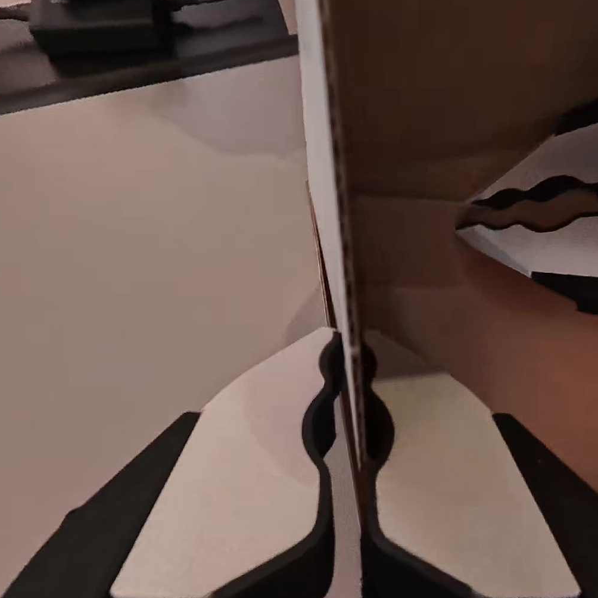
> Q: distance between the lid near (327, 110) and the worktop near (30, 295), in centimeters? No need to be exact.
35 centimeters.
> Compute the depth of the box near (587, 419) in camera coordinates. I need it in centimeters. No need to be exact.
26 centimeters.
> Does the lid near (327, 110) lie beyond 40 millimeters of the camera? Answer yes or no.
Yes.
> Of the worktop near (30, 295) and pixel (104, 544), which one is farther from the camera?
The worktop near (30, 295).
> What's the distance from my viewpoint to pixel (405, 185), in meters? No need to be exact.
0.27 meters.
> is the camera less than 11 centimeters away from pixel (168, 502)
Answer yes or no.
Yes.
